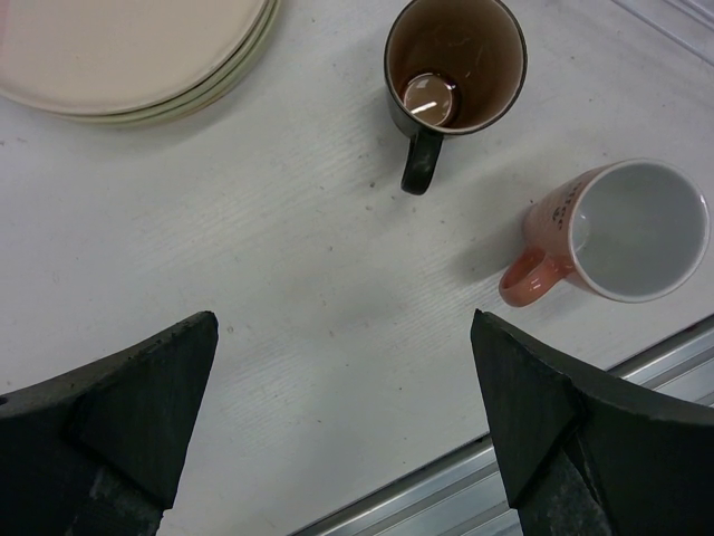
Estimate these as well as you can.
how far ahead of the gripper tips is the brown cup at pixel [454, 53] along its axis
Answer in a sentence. For the fingertips to be even with the brown cup at pixel [454, 53], the arm must advance 176 millimeters.
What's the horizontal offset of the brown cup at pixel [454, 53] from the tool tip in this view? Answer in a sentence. In the left-right direction, the brown cup at pixel [454, 53] is displaced from the claw by 61 millimeters right.
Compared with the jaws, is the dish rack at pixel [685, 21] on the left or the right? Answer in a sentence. In the photo, the dish rack at pixel [685, 21] is found to the right of the gripper.
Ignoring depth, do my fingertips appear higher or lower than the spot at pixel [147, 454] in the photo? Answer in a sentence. The fingertips are higher in the photo.
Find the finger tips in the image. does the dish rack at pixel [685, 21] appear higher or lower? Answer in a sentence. In the image, the dish rack at pixel [685, 21] appears higher than the finger tips.
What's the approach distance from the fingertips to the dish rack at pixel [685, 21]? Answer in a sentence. In the gripper's forward direction, the gap from the tips to the dish rack at pixel [685, 21] measures 227 millimeters.
